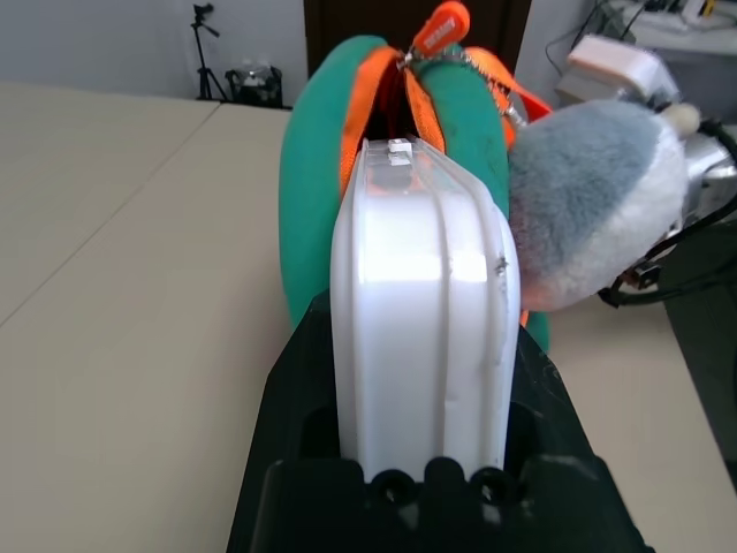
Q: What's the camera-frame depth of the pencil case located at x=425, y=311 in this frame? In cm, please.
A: 7.2 centimetres
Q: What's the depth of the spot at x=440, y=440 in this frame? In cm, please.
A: 7.7 centimetres
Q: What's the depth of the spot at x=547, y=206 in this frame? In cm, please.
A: 15.8 centimetres
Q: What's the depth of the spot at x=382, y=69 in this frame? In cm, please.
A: 17.7 centimetres
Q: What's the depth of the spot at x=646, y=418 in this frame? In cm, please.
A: 35.7 centimetres
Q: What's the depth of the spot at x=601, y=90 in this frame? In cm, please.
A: 21.4 centimetres
